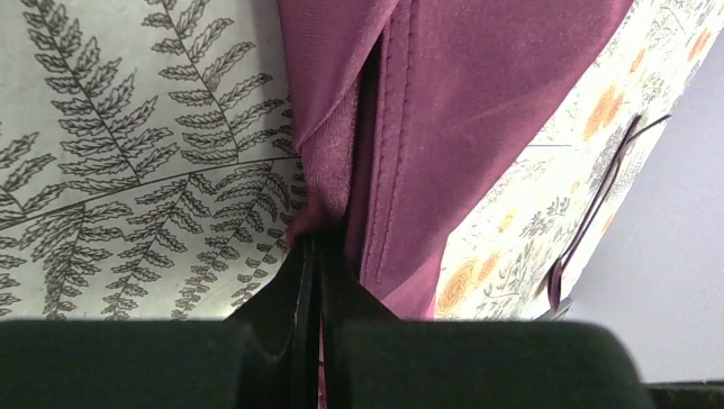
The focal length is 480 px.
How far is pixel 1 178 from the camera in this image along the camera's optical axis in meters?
0.07

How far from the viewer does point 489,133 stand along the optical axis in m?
0.14

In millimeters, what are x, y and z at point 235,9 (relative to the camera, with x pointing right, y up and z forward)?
(-25, 39, 93)

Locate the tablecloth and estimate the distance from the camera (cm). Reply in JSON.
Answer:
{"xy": [15, 78], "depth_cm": 6.9}

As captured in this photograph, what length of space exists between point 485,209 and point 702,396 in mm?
154

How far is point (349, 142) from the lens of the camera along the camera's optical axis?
0.403 feet

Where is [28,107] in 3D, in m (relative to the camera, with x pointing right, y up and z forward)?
(-0.054, 0.016, 0.073)

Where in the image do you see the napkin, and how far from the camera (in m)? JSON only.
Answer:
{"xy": [487, 44], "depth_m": 0.131}

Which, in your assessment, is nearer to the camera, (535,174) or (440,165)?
(440,165)

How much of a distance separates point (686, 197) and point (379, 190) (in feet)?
2.36

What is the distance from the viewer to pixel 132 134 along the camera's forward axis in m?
0.09

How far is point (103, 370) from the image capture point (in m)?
0.03

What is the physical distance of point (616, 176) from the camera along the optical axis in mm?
516

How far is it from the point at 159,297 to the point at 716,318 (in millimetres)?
795

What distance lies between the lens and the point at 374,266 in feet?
0.47

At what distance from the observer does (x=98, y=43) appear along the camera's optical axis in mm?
76

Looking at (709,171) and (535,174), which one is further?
(709,171)

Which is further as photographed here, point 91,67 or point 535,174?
point 535,174

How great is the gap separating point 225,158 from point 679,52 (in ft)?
1.70
